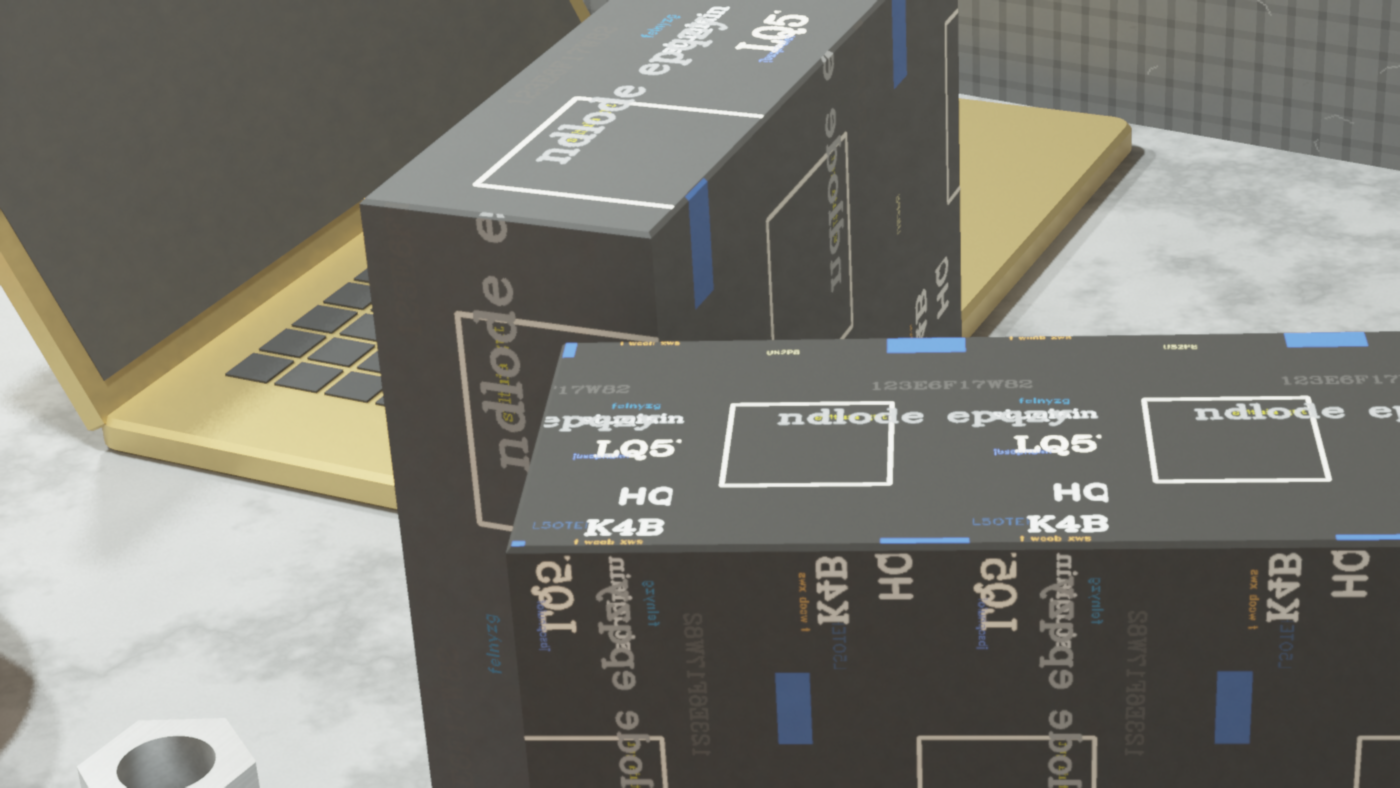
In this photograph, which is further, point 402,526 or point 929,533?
point 402,526

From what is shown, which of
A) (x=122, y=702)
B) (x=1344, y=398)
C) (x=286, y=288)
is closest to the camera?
(x=1344, y=398)

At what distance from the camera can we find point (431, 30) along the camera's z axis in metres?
1.02

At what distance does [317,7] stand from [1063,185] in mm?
277

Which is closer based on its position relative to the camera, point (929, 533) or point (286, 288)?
point (929, 533)

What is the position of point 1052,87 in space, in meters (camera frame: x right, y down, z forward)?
(0.138, -0.120, 1.056)

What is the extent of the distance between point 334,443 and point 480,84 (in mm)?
256

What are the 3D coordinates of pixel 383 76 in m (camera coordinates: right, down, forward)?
(-0.117, -0.117, 0.993)

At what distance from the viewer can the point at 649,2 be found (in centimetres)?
56.3

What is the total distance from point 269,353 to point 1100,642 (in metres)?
0.54

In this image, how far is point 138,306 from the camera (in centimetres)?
86.7

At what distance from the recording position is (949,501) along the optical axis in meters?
0.39

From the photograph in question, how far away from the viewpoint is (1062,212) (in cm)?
95.1

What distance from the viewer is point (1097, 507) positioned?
1.262 feet

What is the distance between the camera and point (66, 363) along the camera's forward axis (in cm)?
83.9

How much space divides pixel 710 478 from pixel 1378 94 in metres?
0.64

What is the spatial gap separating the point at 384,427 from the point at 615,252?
376mm

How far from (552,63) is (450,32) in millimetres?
506

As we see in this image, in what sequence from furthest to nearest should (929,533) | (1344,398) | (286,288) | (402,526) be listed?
(286,288)
(402,526)
(1344,398)
(929,533)

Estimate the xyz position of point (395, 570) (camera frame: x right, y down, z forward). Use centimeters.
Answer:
(-8.8, 5.1, 77.5)

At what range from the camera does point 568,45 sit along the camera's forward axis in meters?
0.54

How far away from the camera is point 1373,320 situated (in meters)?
0.88
